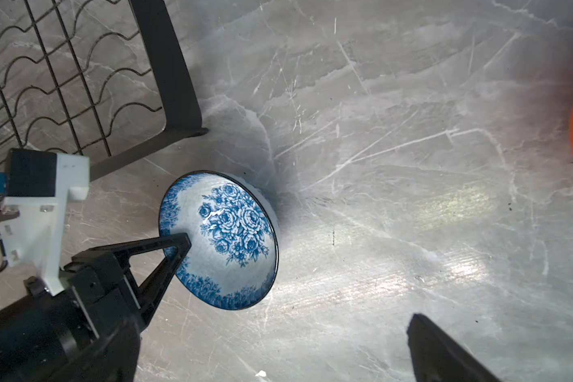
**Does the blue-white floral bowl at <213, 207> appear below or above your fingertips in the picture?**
The blue-white floral bowl at <213, 207> appears above the fingertips in the picture.

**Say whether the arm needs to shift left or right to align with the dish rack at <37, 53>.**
Looks like left.

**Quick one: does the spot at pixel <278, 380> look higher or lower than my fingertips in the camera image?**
In the camera image, the spot at pixel <278, 380> appears lower than the fingertips.

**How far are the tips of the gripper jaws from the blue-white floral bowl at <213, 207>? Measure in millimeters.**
The blue-white floral bowl at <213, 207> is 179 mm away.

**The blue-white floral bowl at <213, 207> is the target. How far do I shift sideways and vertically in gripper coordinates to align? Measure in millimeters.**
The in-plane displacement from the gripper axis to the blue-white floral bowl at <213, 207> amounts to 55 mm left and 58 mm down.

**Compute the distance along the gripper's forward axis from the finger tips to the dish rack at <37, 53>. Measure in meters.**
I'd say 0.301 m.

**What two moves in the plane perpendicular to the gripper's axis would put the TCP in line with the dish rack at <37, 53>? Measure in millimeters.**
Aligning the claw with the dish rack at <37, 53> in the gripper's own frame takes 284 mm left and 61 mm up.

